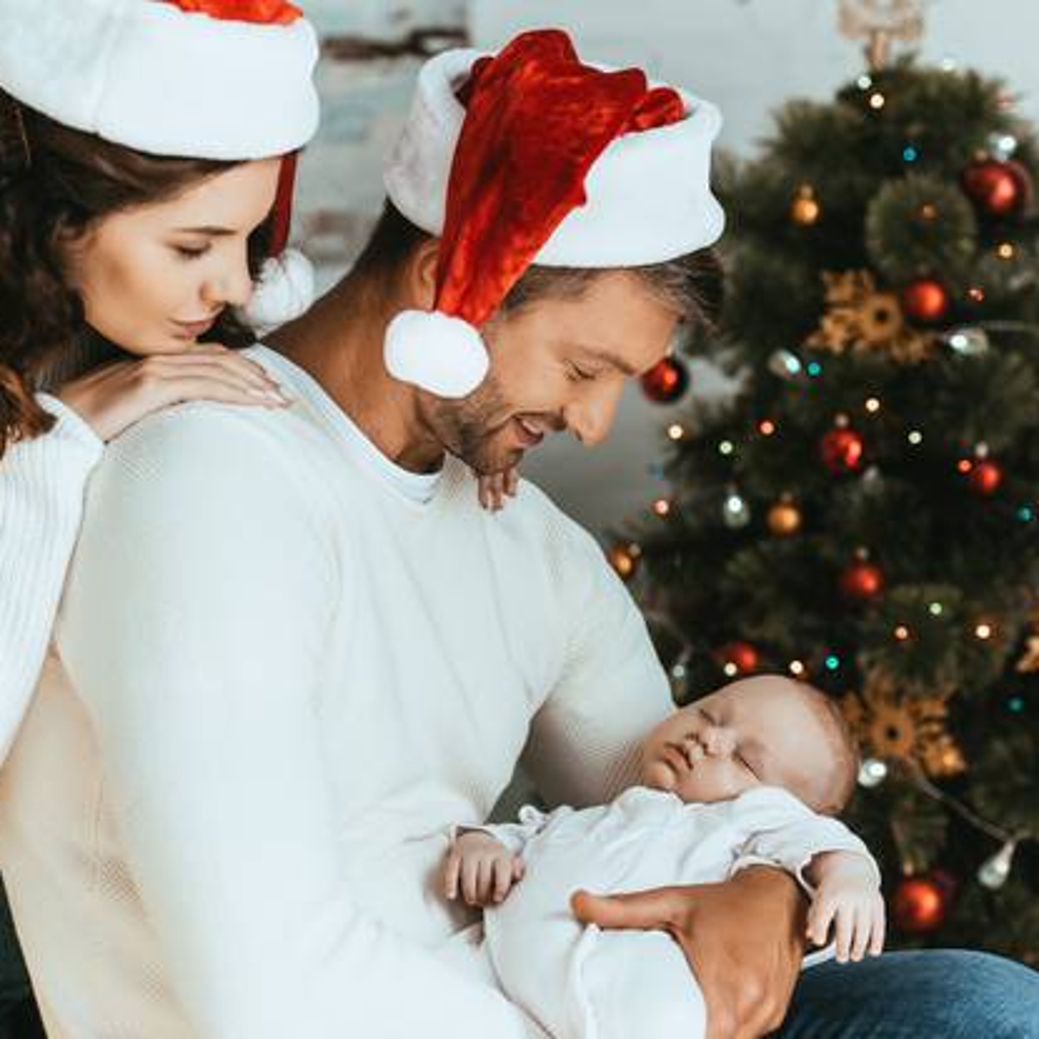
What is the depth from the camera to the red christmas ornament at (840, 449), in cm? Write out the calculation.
Edge pixels: (842, 425), (842, 473)
Real span across the line of sight ≈ 5.2 cm
Span in the image = 473 - 425 = 48 px
Focal length ≈ 2160 px
Distance = focal length · real span / span in the image = 2160 · 5.2 / 48 = 234.0 cm
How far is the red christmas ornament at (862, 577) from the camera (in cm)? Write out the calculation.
Edge pixels: (841, 580), (883, 580)
Real span across the line of sight ≈ 4.5 cm
Span in the image = 883 - 841 = 42 px
Distance = focal length · real span / span in the image = 2160 · 4.5 / 42 = 231.4 cm
